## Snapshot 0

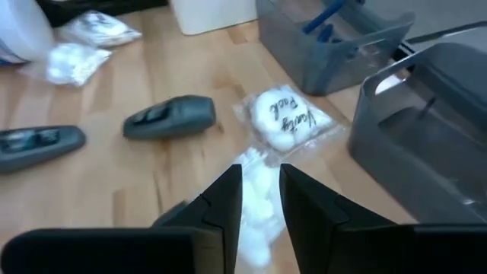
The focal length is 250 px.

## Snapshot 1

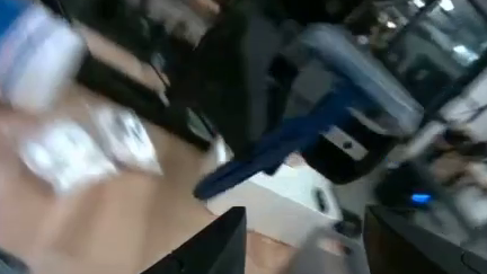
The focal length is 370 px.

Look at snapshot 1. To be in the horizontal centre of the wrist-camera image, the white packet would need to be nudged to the right.
